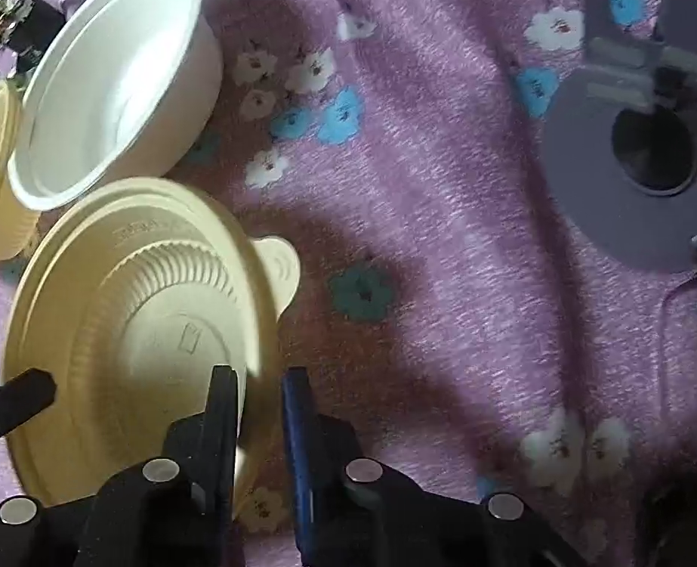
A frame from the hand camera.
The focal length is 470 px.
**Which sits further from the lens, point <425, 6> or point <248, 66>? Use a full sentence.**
Of point <248, 66> and point <425, 6>, the more remote from the camera is point <248, 66>.

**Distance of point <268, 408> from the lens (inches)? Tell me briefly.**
The camera sees point <268, 408> at a depth of 4.7 in.

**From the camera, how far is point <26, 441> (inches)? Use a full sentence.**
As far as I can tell, point <26, 441> is 6.0 in from the camera.

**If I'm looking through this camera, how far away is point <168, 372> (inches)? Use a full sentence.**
Relative to the camera, point <168, 372> sits at a depth of 6.8 in.

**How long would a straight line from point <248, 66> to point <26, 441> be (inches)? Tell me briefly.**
The estimated distance from point <26, 441> to point <248, 66> is 8.2 in.

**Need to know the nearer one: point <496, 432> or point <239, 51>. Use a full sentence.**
Checking point <496, 432> against point <239, 51>, the one with less depth is point <496, 432>.

